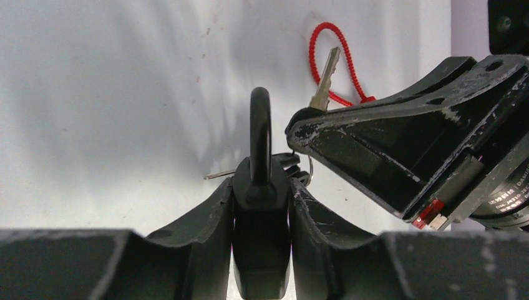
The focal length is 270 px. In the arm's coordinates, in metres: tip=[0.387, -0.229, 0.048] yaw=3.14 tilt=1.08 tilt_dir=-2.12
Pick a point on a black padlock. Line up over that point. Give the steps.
Black padlock: pixel (261, 212)
Going straight down, the gripper lands at: (221, 178)
Offset right in the image ~ -0.028 m (measured parallel to the ground, though from here the point appears right of the landing spot)
Offset up in the image ~ -0.005 m
Image right, in the arm's axes = (cos(yaw), sin(yaw)) = (cos(3.14), sin(3.14)) = (-1.000, 0.002)
Image up, in the arm's axes = (-sin(yaw), cos(yaw)) = (-0.002, -1.000)
Move = offset right * image right + offset up * image up = -0.028 * (-1.000, 0.002) + (-0.005) * (-0.002, -1.000) = (0.028, 0.005) m
New position = tip + move = (0.387, -0.229) + (0.028, 0.005) = (0.415, -0.224) m
Distance to move = sqrt(0.028**2 + 0.005**2) = 0.028 m
Lined up before the move (within 0.02 m)? 0.028 >= 0.02, so no
